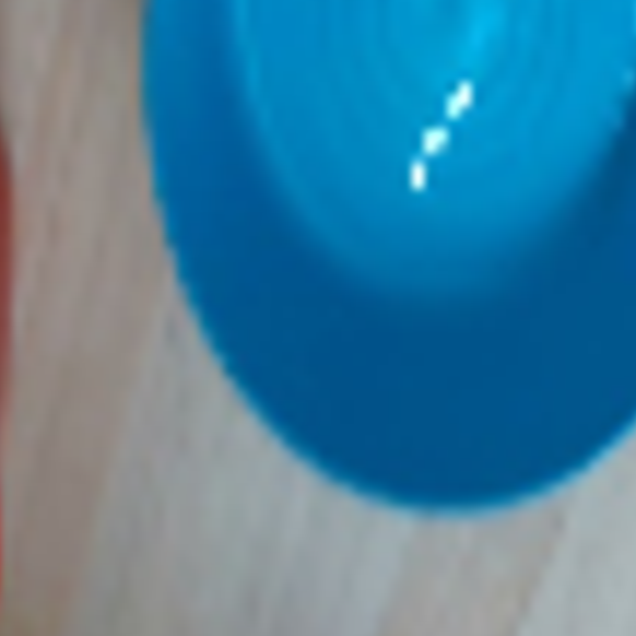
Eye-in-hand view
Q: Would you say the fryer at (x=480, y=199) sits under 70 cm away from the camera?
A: I don't see any fryer in this image.
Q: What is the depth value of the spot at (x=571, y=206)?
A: Looking through the camera, the spot at (x=571, y=206) is about 37.4 cm away.
